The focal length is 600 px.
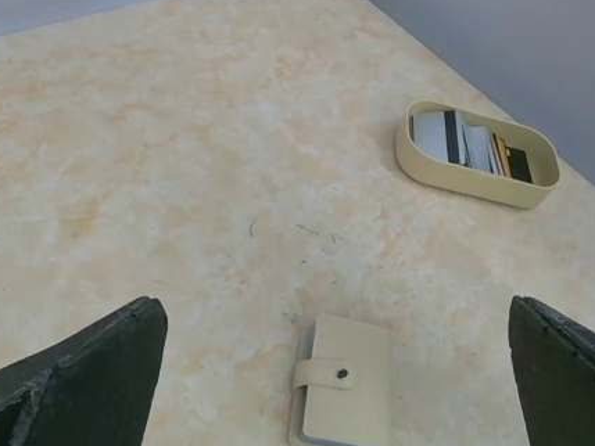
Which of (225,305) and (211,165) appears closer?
(225,305)

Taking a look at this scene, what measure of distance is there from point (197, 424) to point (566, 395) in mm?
381

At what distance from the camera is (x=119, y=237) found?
20.91 inches

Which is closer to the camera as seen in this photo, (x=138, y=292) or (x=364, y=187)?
(x=138, y=292)

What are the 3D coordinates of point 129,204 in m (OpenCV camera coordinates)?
(-0.152, -0.017, 0.555)

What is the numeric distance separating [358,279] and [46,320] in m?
0.268

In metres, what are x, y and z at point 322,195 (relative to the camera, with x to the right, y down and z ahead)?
(0.027, -0.028, 0.618)

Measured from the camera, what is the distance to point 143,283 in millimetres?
508

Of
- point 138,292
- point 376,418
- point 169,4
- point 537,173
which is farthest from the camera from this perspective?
point 169,4

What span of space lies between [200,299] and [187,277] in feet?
0.078

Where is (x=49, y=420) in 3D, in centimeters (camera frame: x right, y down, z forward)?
(-3.7, 3.0, 9.2)

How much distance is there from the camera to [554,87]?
0.799 m

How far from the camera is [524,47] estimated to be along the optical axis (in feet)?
2.648

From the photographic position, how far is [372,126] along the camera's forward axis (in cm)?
70.6

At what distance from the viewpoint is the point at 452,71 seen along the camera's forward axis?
2.695ft

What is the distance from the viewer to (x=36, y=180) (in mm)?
547

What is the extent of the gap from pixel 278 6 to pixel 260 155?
0.287 meters

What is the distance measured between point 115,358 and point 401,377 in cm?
42.5

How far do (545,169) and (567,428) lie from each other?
2.090ft

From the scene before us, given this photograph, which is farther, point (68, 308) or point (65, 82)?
point (65, 82)

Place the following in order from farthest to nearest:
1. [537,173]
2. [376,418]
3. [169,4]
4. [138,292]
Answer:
[169,4] → [537,173] → [138,292] → [376,418]

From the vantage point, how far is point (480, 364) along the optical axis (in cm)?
53.5

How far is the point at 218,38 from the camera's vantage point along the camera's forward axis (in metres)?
0.738
